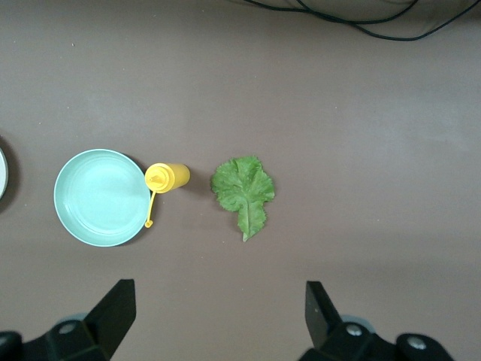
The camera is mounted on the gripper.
Input: Camera's view: is leftward or rightward the way to push the small yellow plastic squeeze bottle @ (167, 178) so it ends up touching the ruffled green lettuce leaf?
Output: rightward
Input: If the small yellow plastic squeeze bottle @ (167, 178) and the ruffled green lettuce leaf got mixed up and traded places, where would the small yellow plastic squeeze bottle @ (167, 178) sit relative to the ruffled green lettuce leaf afterward, right or left?
Output: right
